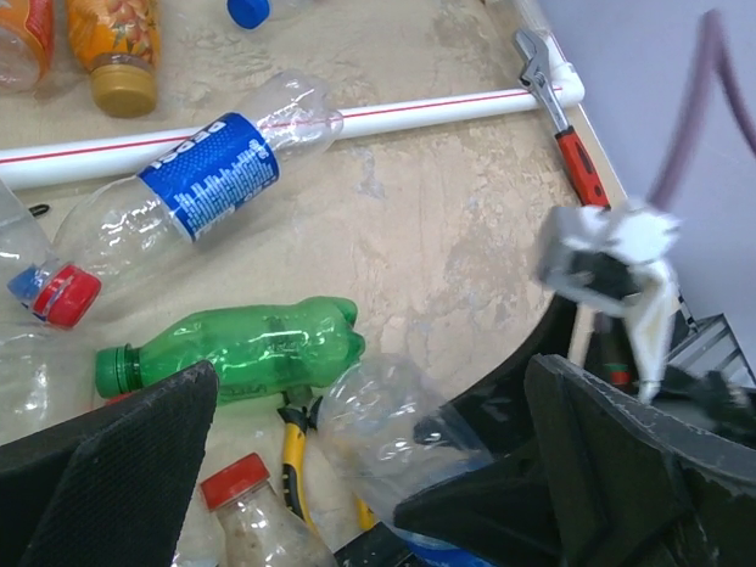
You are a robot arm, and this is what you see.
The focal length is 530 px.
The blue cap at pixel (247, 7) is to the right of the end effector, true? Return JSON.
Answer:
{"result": false}
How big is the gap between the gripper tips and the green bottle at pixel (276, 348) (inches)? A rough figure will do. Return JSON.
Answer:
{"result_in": 8}
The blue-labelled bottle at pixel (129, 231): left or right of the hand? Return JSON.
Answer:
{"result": "left"}
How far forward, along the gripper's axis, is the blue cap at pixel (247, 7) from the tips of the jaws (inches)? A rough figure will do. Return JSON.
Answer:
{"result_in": 14}
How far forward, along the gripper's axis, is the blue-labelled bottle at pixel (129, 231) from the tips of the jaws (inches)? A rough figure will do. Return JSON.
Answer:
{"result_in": 6}
